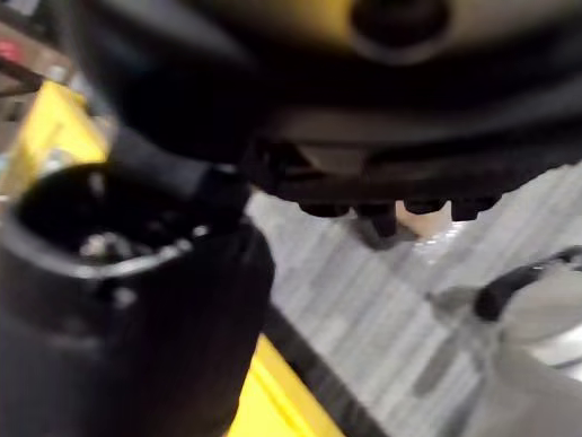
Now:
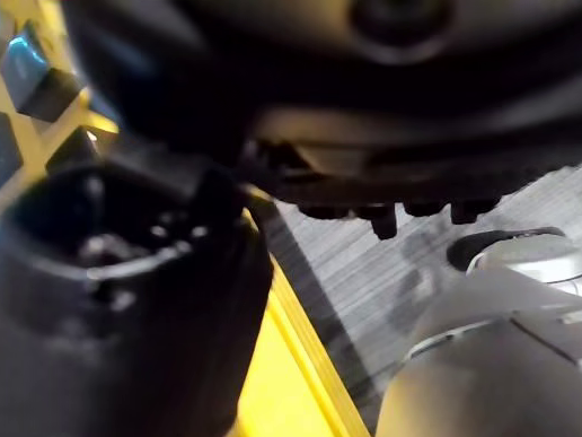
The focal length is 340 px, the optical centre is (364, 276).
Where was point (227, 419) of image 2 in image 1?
on the gripper
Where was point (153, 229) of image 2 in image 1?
on the gripper
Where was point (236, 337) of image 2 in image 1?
on the gripper
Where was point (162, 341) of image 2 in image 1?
on the gripper
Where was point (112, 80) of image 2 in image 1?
on the gripper
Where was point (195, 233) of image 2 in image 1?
on the gripper
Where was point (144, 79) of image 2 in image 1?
on the gripper
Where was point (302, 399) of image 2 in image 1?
out of view
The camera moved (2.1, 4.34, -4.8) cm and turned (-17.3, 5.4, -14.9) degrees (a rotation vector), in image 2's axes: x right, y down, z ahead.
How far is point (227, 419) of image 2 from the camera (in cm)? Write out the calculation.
In image 1: it moves with the camera, so can't triangulate
Estimated depth: about 6.7 cm
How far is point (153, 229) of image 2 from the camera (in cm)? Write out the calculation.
In image 1: it moves with the camera, so can't triangulate
Estimated depth: about 4.7 cm
